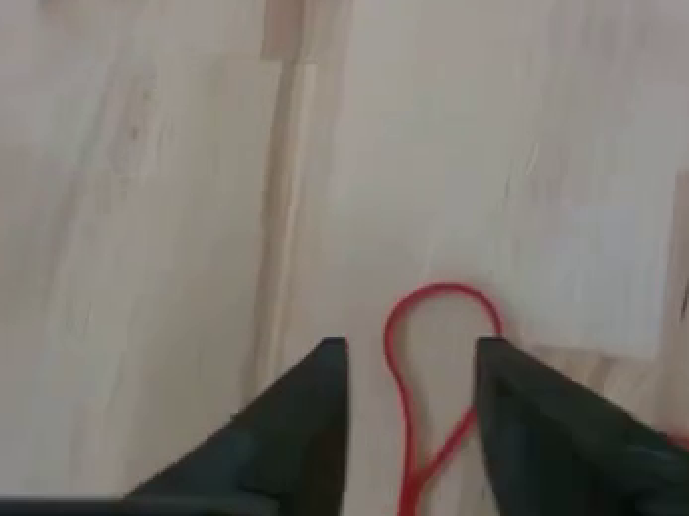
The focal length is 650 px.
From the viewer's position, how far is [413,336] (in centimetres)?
16.2

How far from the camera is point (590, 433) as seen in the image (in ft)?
0.233

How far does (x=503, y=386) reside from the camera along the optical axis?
87 mm

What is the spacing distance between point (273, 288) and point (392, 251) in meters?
0.032

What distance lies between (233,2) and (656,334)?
0.139 m

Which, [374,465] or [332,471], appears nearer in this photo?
[332,471]

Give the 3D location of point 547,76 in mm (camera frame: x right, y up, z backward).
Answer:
(52, 47, -164)

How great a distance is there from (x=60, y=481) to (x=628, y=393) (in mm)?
145

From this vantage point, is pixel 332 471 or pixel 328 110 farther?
pixel 328 110

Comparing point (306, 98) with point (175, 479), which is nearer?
point (175, 479)

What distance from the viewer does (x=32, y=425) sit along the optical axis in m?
0.169

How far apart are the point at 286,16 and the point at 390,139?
44 mm

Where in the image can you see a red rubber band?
(433,409)

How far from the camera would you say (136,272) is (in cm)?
16.9

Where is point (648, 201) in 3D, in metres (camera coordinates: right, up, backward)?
(0.076, 0.014, -0.159)

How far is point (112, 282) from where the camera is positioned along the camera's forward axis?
17.0 centimetres

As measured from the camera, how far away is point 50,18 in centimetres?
17.7

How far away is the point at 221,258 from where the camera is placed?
16.8cm
